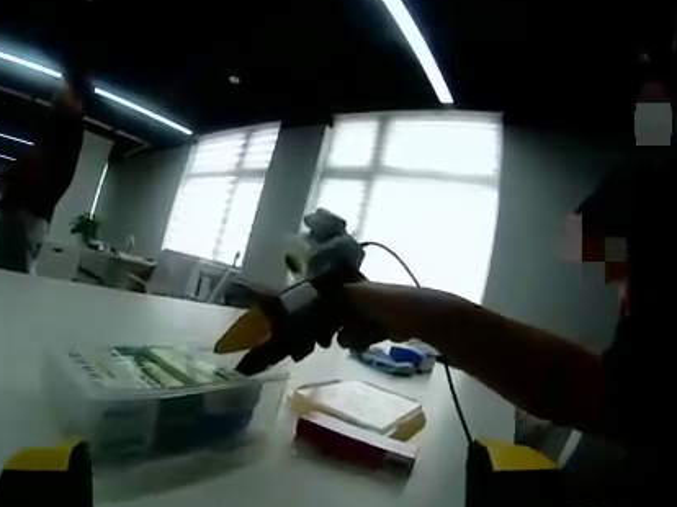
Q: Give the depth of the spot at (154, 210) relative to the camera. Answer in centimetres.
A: 482.7 centimetres
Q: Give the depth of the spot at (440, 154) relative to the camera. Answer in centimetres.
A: 282.7 centimetres
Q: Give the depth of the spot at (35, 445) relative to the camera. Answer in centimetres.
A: 15.2 centimetres
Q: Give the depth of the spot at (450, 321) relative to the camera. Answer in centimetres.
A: 33.6 centimetres
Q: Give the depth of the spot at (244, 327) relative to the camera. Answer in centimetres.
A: 29.3 centimetres
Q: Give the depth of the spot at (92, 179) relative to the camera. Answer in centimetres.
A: 497.8 centimetres
